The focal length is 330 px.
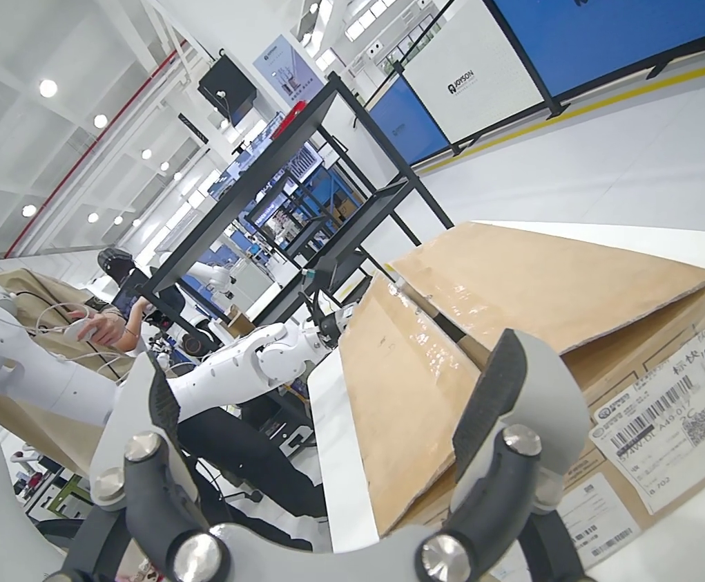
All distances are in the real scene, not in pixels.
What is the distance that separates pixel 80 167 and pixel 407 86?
15.456 ft

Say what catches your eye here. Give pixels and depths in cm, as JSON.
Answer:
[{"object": "box", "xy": [527, 298], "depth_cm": 24.9}]

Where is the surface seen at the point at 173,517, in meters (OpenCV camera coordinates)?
(-0.035, 0.045, 0.060)

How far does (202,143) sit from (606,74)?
16.772 ft

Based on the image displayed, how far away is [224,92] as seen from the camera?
351.1 centimetres

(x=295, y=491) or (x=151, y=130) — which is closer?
(x=295, y=491)

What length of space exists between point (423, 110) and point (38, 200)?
558.9cm

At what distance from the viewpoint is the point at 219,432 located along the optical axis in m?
0.938

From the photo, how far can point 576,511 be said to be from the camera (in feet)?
0.677

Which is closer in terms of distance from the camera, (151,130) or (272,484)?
(272,484)

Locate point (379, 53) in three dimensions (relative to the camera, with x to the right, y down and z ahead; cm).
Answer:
(39.6, -357.2, 521.4)

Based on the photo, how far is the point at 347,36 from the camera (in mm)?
5185

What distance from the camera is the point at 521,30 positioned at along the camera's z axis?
2475 millimetres

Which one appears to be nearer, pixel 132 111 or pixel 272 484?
pixel 272 484

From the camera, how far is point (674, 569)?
0.650ft

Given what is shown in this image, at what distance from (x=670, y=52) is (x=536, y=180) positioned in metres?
0.997

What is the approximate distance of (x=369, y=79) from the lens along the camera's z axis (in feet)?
17.508

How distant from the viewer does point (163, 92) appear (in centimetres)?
481.4
